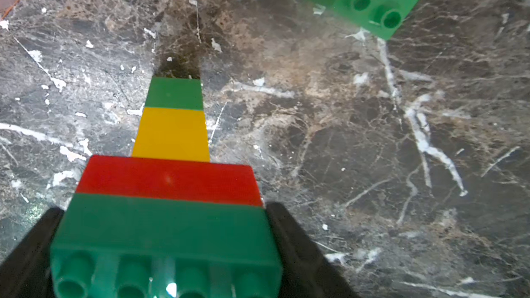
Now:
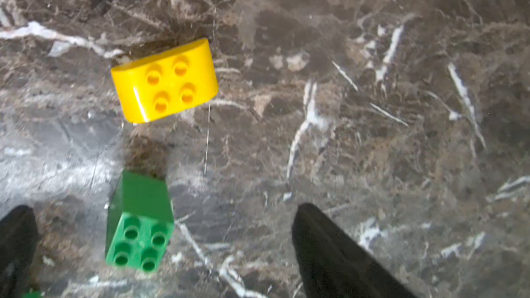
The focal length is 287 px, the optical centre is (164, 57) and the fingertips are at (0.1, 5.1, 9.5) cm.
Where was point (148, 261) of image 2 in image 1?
[392, 15]
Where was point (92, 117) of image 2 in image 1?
out of view
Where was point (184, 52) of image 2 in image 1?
out of view
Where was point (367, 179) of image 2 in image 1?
out of view
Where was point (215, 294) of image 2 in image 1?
[390, 139]
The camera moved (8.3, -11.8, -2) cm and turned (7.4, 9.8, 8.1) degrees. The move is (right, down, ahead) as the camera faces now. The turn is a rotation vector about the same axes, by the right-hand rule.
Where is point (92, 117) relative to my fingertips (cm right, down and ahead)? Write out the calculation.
In image 1: out of view, so can't triangulate
Depth ≈ 18.3 cm
Right of the camera ≈ -4.6 cm
Down from the camera ≈ 3.6 cm
From the fingertips = (right, down, depth) - fingertips = (-4.6, 3.6, 18.3) - (0.1, 5.1, 9.5) = (-4.7, -1.5, 8.8) cm
If I closed now, would that point be between the fingertips? no
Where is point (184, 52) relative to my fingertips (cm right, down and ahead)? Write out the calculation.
In image 1: out of view, so can't triangulate
Depth ≈ 16.5 cm
Right of the camera = (x - centre x) * depth / focal length = (184 - 164) * 16.5 / 287 = 1.1 cm
Down from the camera = (y - centre y) * depth / focal length = (52 - 57) * 16.5 / 287 = -0.3 cm
From the fingertips = (right, down, depth) - fingertips = (1.1, -0.3, 16.5) - (0.1, 5.1, 9.5) = (1.0, -5.4, 7.0) cm
If I closed now, would that point be between the fingertips? no
